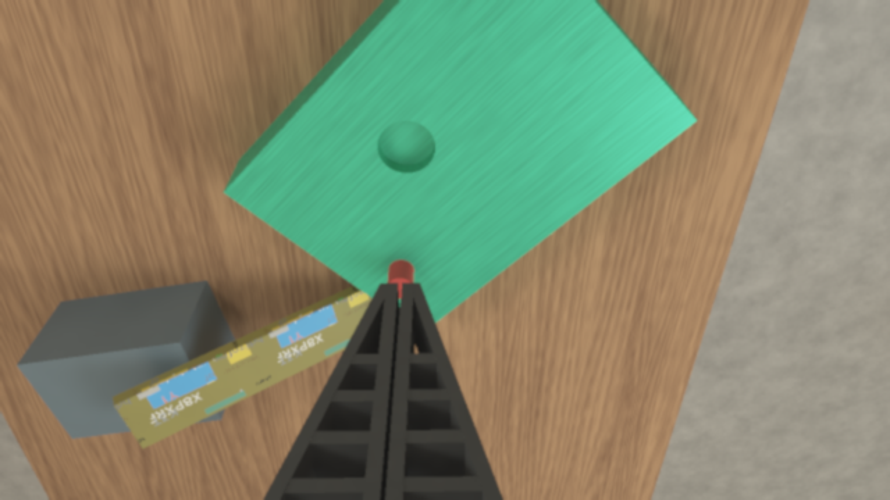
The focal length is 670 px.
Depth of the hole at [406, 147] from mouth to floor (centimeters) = 1.0
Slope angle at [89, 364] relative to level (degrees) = 0
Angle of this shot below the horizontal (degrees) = 55
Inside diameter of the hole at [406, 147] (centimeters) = 3.2
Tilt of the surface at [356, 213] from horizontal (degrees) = 0
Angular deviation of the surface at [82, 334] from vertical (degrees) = 0
